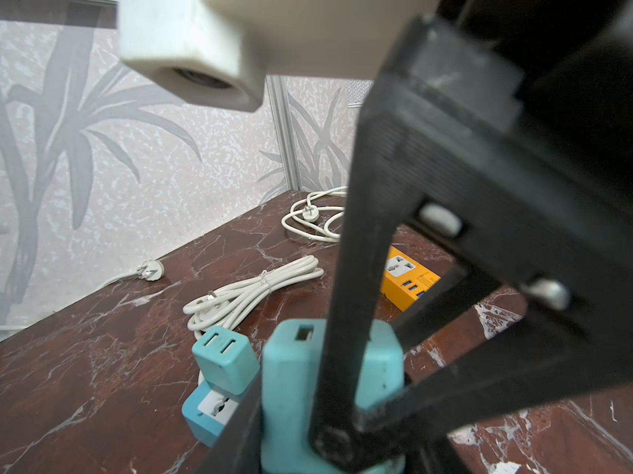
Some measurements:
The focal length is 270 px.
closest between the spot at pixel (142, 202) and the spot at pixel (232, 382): spot at pixel (232, 382)
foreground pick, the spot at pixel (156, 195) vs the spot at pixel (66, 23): spot at pixel (66, 23)
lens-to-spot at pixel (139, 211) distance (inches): 21
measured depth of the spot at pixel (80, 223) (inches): 18
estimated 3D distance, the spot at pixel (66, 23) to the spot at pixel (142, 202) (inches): 10
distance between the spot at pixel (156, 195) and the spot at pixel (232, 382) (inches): 18
